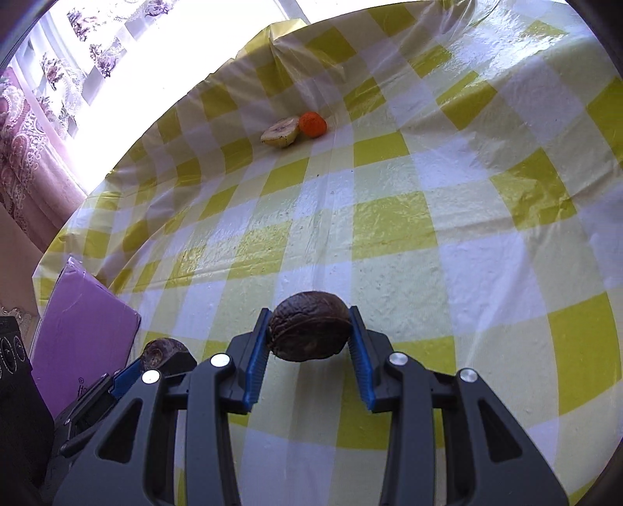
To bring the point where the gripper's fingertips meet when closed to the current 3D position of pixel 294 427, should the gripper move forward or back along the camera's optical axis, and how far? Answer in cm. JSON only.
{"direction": "back", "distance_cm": 2.6}

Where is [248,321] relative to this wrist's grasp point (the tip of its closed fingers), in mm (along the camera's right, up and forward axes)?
(-45, -10, 33)

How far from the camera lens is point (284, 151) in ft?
1.066

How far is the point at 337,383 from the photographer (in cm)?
11.1

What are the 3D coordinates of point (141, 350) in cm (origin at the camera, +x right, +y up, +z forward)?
(-18.6, -10.4, 20.2)

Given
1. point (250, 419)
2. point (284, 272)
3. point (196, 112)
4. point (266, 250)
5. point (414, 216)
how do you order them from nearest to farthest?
point (250, 419) < point (414, 216) < point (284, 272) < point (266, 250) < point (196, 112)

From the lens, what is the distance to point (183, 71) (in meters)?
0.315

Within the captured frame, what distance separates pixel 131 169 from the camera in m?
0.401

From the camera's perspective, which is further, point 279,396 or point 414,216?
point 414,216

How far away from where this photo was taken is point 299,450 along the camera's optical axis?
94 millimetres

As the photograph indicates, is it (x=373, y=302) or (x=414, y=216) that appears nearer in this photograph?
(x=373, y=302)

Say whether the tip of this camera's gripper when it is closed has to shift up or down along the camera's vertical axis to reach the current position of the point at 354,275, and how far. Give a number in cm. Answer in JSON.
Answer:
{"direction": "up", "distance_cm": 2.5}

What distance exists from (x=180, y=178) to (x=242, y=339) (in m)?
0.426

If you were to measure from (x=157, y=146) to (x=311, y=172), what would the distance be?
0.348 metres

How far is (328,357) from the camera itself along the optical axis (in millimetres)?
122

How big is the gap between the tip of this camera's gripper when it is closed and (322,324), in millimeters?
38

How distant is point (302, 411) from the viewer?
0.108 meters

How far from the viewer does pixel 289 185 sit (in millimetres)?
252

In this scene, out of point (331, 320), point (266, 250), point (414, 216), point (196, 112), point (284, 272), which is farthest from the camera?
point (196, 112)

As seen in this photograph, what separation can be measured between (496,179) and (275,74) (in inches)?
13.22

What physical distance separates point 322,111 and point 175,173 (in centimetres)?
30.4

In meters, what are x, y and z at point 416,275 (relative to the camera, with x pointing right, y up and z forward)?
(0.060, -0.011, 0.128)

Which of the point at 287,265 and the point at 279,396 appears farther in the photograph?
the point at 287,265

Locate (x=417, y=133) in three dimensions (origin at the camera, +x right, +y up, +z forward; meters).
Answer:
(0.111, 0.127, 0.207)

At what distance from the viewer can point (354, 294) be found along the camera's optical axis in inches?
5.47

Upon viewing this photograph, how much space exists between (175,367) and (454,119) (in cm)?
29.0

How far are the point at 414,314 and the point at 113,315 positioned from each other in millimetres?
296
